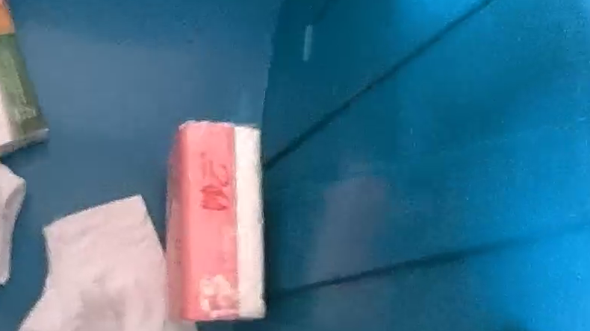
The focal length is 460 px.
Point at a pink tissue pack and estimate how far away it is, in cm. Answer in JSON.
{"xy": [218, 221], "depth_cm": 26.0}
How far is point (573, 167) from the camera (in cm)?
11.2
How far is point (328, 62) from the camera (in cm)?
27.7
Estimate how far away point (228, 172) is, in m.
0.265
